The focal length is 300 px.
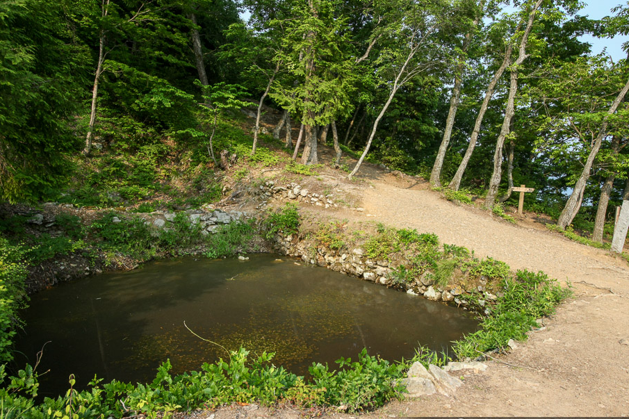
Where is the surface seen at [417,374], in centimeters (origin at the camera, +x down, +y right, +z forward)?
(200, 124, 355)

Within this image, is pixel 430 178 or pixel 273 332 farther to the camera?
pixel 430 178

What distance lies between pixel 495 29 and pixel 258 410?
56.2 ft

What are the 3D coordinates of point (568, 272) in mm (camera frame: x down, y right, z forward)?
(1592, 6389, 7421)

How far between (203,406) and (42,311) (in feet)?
16.9

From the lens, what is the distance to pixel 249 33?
13896mm

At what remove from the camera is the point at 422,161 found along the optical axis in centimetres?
2150

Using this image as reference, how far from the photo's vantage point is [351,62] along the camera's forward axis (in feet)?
43.5

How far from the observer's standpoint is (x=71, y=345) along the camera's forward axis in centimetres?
472

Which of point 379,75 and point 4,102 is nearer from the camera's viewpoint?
point 4,102

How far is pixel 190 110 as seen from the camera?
1537cm

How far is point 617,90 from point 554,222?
6.04m

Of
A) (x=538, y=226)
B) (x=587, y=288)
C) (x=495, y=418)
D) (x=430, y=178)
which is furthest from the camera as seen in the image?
(x=430, y=178)

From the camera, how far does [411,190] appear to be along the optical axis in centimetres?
1465

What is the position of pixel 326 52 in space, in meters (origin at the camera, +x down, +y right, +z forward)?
(-6.54, 0.49, 12.49)

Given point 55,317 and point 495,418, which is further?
point 55,317

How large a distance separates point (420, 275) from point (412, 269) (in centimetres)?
23

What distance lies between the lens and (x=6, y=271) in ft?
14.7

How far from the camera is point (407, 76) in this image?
46.7ft

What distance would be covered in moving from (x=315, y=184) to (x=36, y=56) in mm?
8450

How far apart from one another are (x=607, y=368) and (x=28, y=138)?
997cm

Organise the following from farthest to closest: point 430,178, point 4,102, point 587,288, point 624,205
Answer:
point 430,178
point 624,205
point 587,288
point 4,102

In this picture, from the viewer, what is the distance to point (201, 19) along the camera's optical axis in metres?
19.9
